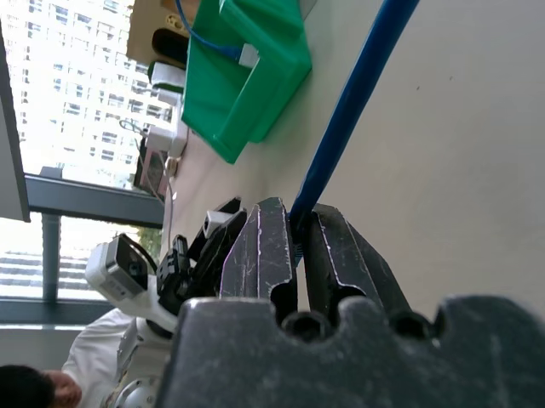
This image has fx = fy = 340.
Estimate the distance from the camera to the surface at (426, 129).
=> approx. 16 centimetres
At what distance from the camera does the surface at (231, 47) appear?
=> approx. 38 centimetres
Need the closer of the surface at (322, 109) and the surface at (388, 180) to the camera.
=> the surface at (388, 180)
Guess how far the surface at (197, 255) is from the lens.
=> approx. 31 centimetres
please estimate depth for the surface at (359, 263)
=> approx. 7 centimetres
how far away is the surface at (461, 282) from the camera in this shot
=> approx. 13 centimetres
